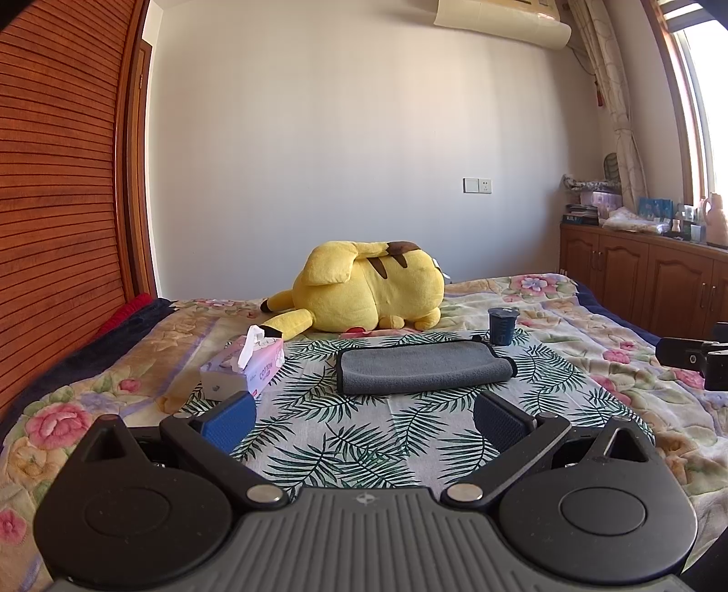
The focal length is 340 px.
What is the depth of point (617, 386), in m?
0.485
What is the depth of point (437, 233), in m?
1.803
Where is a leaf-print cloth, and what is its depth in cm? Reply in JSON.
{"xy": [365, 436], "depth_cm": 40.2}
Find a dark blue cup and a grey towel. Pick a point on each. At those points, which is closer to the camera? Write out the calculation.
Dark blue cup: at (502, 325), depth ≈ 64.7 cm
Grey towel: at (424, 365), depth ≈ 56.5 cm
Comparison: 56.5 < 64.7
Closer: grey towel
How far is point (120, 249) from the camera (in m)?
0.764
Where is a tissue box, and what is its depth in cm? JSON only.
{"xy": [247, 371], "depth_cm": 46.6}
